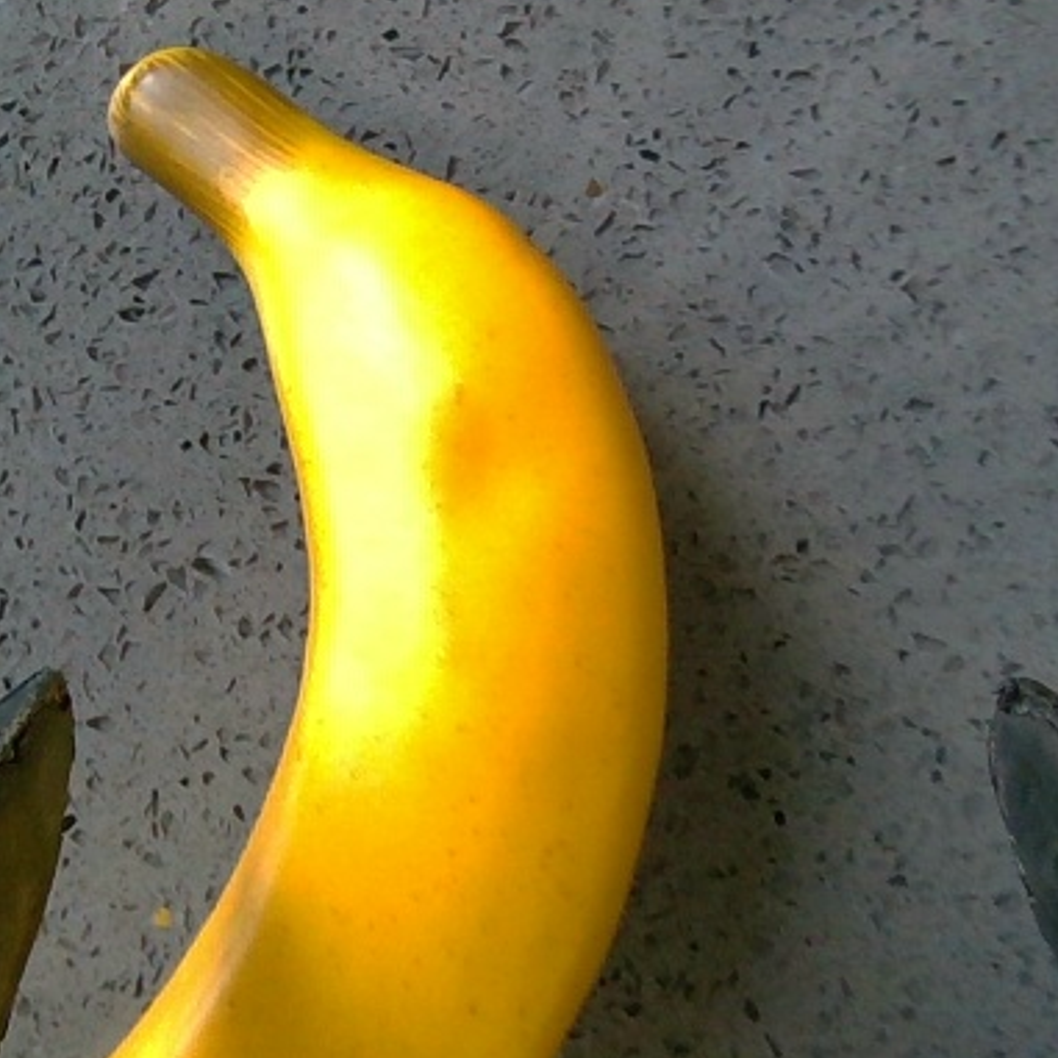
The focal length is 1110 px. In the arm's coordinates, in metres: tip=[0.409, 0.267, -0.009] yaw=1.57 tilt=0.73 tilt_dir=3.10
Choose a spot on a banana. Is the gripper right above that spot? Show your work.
Banana: at (401, 948)
Where the gripper would land: (527, 707)
Error right in the picture: about -0.011 m
Error up in the picture: about -0.021 m
Picture right, in the arm's axes = (cos(yaw), sin(yaw)) = (cos(1.57), sin(1.57)) = (0.001, 1.000)
Picture up, in the arm's axes = (-sin(yaw), cos(yaw)) = (-1.000, 0.001)
Move = error right * picture right + error up * picture up = -0.011 * (0.001, 1.000) + (-0.021) * (-1.000, 0.001) = (0.021, -0.011) m
Target = tip + move = (0.409, 0.267) + (0.021, -0.011) = (0.430, 0.256) m
Distance to move = sqrt(0.021^2 + (-0.011)^2) = 0.024 m
Lined up (within 0.02 m)? 0.024 >= 0.02, so no
